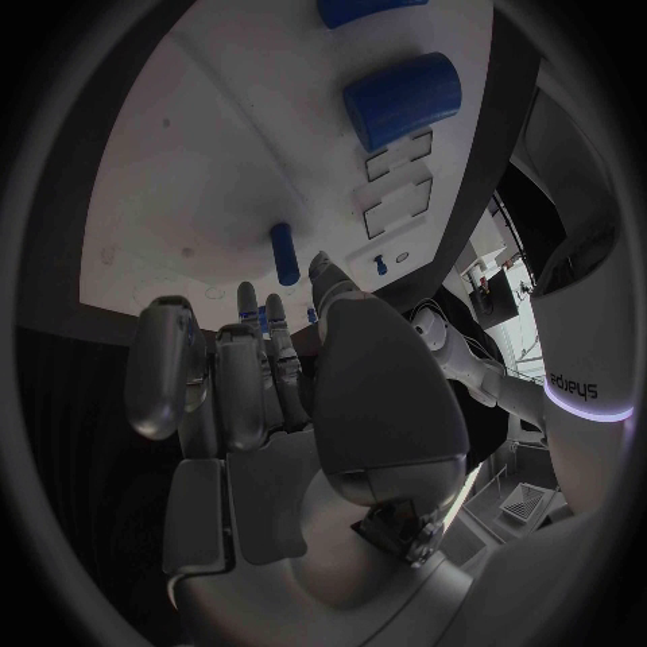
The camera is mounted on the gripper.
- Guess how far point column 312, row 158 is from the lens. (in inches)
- 4.0 inches
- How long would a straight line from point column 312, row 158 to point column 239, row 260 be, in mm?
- 89 millimetres
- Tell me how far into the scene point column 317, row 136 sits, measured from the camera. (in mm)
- 91 millimetres
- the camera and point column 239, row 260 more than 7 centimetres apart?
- yes
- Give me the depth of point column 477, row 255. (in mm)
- 1105 millimetres
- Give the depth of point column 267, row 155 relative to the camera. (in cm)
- 8.2 centimetres
